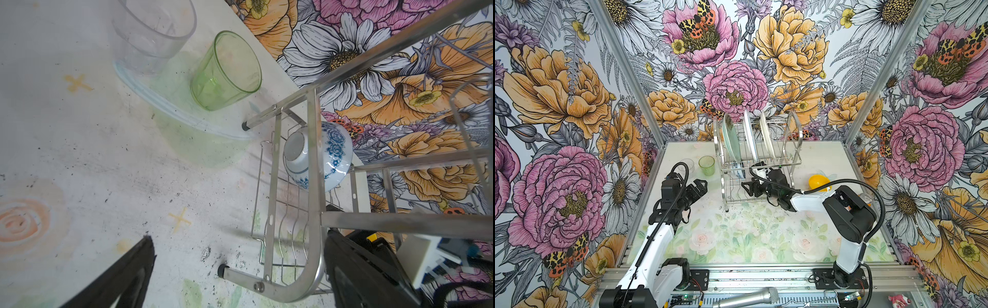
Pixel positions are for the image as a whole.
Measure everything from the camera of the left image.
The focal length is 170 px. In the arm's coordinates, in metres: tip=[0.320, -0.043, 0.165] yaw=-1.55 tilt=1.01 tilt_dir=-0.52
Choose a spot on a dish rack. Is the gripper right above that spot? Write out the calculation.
Dish rack: pixel (316, 226)
Where the gripper would land: (156, 230)
Error right in the picture: about 0.098 m
Error up in the picture: about 0.006 m
Picture right, in the arm's axes = (cos(yaw), sin(yaw)) = (cos(-1.55), sin(-1.55)) = (0.021, -1.000)
Picture up, in the arm's axes = (-sin(yaw), cos(yaw)) = (1.000, 0.021)
Move = error right * picture right + error up * picture up = 0.098 * (0.021, -1.000) + 0.006 * (1.000, 0.021) = (0.008, -0.098) m
Target = tip + move = (0.320, -0.043) + (0.008, -0.098) = (0.328, -0.141) m
Distance to move = sqrt(0.008^2 + (-0.098)^2) = 0.098 m
Lined up (within 0.02 m)? 0.098 >= 0.02, so no
